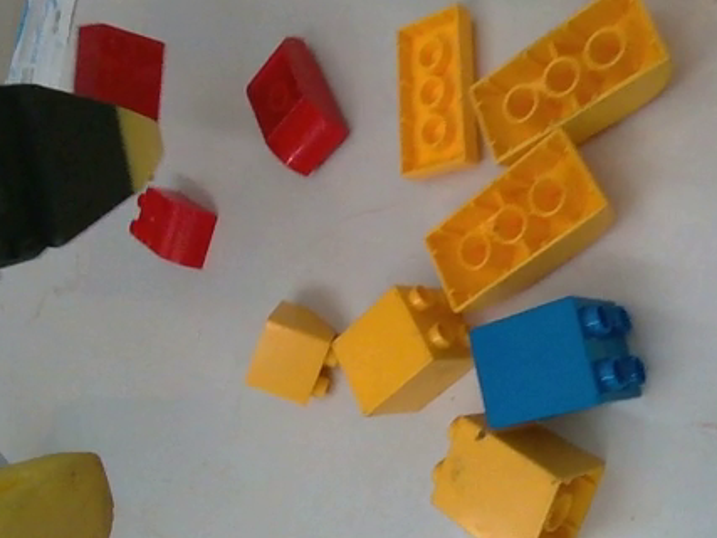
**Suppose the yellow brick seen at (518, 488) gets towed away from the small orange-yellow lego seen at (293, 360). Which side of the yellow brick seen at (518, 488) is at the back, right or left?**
left

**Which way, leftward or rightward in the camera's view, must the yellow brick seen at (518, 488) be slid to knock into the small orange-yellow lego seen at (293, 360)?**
leftward

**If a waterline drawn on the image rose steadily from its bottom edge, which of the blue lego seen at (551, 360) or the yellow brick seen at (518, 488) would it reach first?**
the yellow brick

